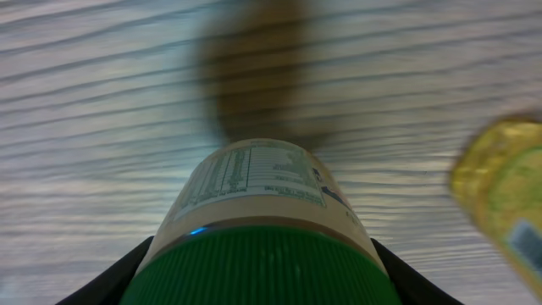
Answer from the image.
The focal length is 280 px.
[INFO] line length the spot at pixel (x=318, y=147) to the spot at pixel (x=278, y=197) (millimetres): 83
[INFO] range to the spot at pixel (x=318, y=147) (millimetres): 145
[INFO] the spot at pixel (x=389, y=169) observed depth (millimetres): 154
[INFO] the spot at pixel (x=141, y=197) camera range (millimetres): 161
[INFO] farther from viewpoint the spot at pixel (x=278, y=197) vs the spot at pixel (x=121, y=209): spot at pixel (x=121, y=209)
[INFO] measured depth of the spot at pixel (x=58, y=181) (millimetres): 154
[INFO] the spot at pixel (x=78, y=264) depth value (millimetres): 192
